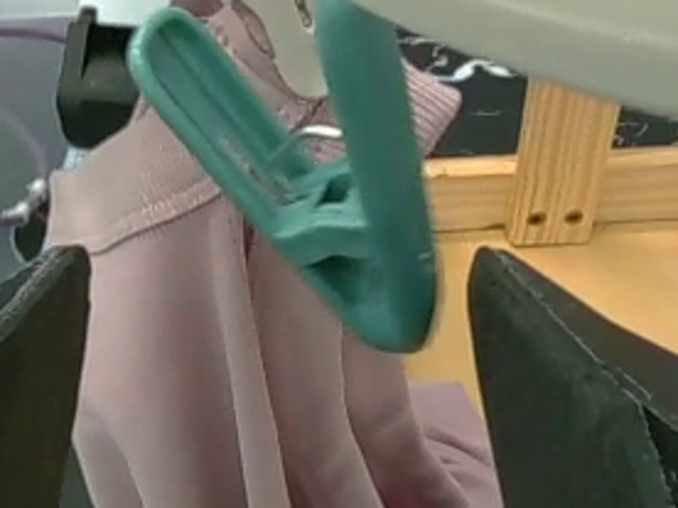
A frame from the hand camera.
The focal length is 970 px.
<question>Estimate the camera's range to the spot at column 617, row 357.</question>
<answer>101mm.</answer>
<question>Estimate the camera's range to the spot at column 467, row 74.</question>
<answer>717mm.</answer>
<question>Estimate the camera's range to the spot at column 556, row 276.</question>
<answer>568mm.</answer>
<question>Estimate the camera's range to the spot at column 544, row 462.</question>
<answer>112mm.</answer>
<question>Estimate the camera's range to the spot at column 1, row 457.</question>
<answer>105mm.</answer>
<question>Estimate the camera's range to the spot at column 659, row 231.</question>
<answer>591mm.</answer>
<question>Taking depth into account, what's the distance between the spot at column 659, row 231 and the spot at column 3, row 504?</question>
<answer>537mm.</answer>
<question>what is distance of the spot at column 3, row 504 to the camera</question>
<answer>106mm.</answer>
